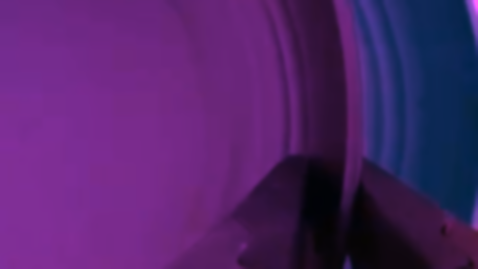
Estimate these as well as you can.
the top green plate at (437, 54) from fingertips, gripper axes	right 2 inches, up 1 inch, forward 2 inches
